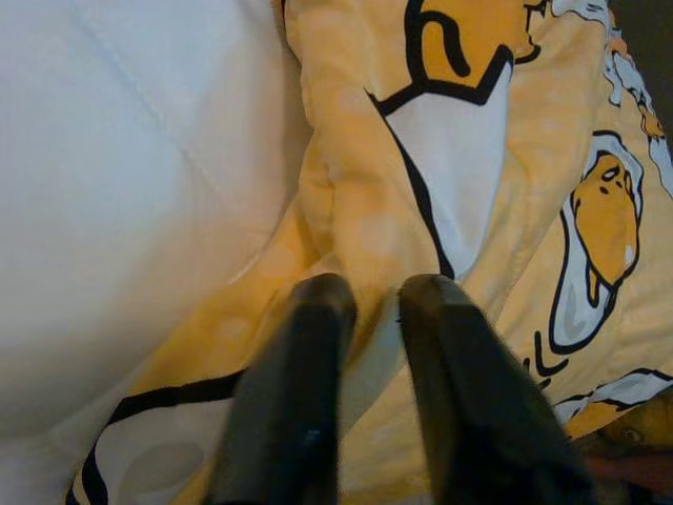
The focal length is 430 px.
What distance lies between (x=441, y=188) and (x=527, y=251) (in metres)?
0.111

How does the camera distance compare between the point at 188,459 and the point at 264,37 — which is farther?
the point at 264,37

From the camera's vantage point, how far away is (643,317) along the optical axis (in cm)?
36.9

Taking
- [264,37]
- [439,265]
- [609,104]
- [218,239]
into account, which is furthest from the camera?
[609,104]

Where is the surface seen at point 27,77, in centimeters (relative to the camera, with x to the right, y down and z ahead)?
(-8.8, -5.1, 11.7)

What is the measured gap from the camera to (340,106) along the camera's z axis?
132 mm

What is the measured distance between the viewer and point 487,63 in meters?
0.152

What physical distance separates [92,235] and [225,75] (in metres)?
0.076

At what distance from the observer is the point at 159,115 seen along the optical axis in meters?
0.139

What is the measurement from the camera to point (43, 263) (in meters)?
0.115

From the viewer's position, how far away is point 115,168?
12.8cm

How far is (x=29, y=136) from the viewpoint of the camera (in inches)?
4.53

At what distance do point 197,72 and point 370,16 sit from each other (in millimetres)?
67

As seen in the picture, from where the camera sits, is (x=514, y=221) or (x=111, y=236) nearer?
(x=111, y=236)

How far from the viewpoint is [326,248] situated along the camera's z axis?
127mm

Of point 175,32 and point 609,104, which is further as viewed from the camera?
point 609,104

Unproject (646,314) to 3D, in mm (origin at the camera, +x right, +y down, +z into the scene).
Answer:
(268, 49, 373)

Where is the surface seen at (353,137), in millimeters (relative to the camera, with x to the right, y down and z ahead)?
(3, -35, 125)

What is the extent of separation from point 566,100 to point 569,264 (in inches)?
4.23

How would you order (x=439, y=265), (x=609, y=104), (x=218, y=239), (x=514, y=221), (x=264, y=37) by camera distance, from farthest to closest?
1. (x=609, y=104)
2. (x=514, y=221)
3. (x=264, y=37)
4. (x=218, y=239)
5. (x=439, y=265)

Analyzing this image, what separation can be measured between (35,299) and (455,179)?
0.428 ft

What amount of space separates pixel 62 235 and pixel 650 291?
1.455 feet

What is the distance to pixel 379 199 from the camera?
118 millimetres
